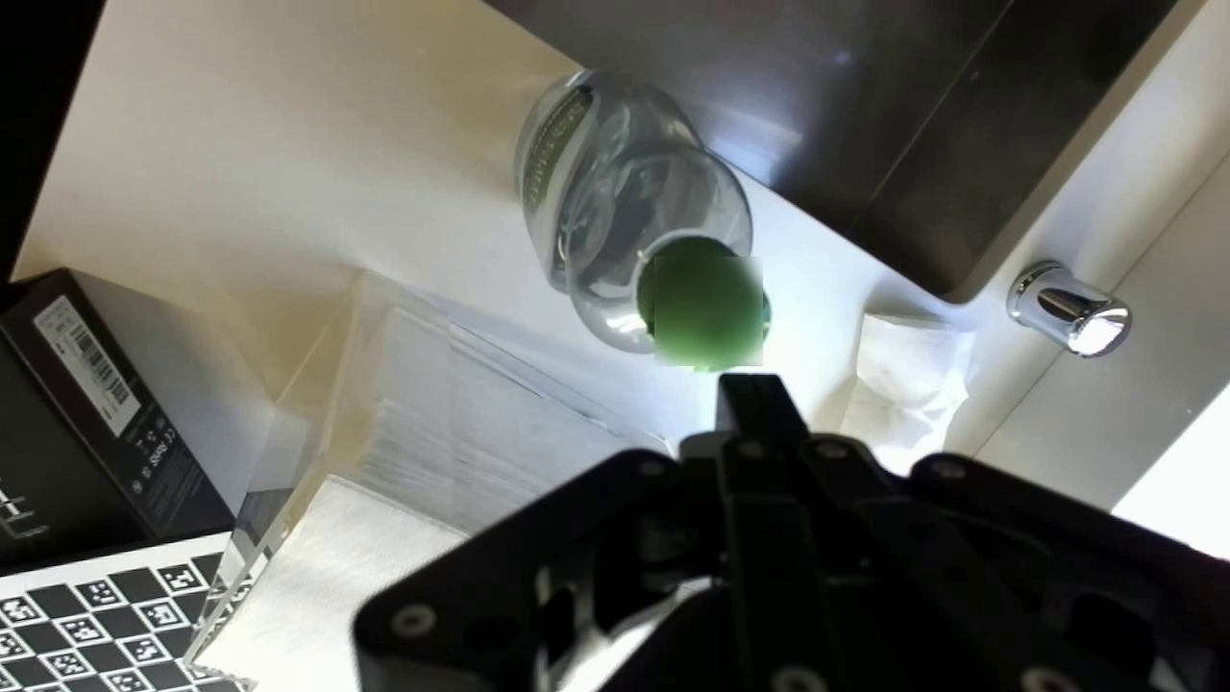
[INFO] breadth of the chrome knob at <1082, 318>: 3.9 cm
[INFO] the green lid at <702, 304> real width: 3.2 cm
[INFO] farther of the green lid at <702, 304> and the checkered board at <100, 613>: The checkered board
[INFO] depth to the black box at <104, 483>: 31.9 cm
